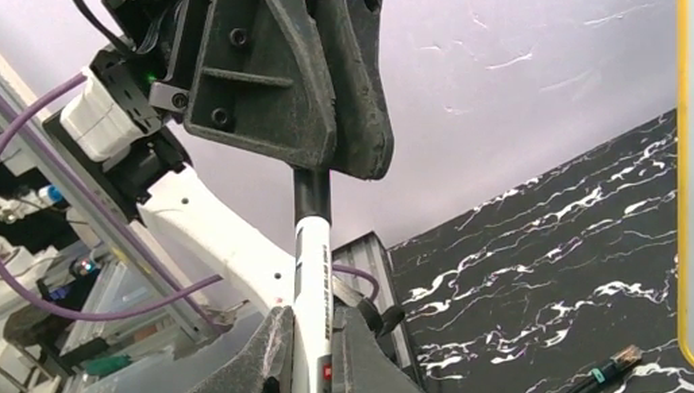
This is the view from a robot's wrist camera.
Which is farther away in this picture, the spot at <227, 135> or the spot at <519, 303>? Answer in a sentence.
The spot at <519, 303> is more distant.
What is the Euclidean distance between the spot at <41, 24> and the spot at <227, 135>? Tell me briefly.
Estimated: 62.8 cm.
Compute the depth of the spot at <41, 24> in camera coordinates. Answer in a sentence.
The spot at <41, 24> sits about 71.4 cm away.
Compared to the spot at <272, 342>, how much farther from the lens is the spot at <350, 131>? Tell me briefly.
Just about 7.4 cm.
